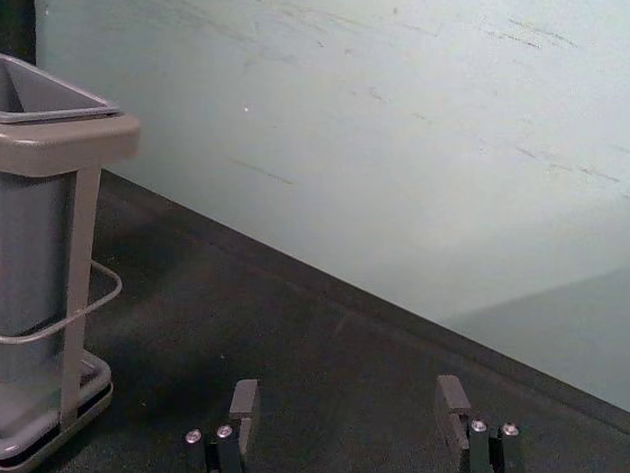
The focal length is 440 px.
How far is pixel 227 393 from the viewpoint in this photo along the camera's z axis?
28.5 cm

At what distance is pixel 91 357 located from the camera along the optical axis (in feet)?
0.788

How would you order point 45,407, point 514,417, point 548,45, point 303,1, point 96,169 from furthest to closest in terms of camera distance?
1. point 303,1
2. point 548,45
3. point 514,417
4. point 45,407
5. point 96,169

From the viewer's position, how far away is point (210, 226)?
44.3 cm

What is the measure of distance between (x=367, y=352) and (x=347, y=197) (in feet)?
1.282

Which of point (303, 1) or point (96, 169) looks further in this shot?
point (303, 1)

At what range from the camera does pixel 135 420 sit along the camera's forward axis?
251mm

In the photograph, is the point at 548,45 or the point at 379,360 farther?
the point at 548,45

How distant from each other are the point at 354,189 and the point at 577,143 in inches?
12.48

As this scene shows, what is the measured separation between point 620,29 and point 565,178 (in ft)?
0.617

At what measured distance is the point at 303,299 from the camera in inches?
15.31

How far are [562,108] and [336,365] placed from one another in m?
0.471

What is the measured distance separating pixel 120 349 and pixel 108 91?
2.104 ft

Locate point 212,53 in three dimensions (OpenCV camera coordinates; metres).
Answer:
(-0.162, -0.291, 0.695)

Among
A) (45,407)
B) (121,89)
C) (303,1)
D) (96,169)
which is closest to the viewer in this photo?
(96,169)

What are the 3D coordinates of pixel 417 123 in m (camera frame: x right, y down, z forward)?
(0.148, -0.164, 0.636)

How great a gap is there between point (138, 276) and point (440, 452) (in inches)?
10.10

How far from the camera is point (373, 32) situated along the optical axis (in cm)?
61.0

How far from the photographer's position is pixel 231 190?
778 millimetres

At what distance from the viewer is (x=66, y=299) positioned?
0.186 m

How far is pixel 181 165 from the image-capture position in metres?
0.791

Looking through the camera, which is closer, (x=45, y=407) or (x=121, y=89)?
(x=45, y=407)

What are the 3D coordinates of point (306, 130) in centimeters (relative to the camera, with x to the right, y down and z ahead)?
(-1.4, -16.6, 69.4)
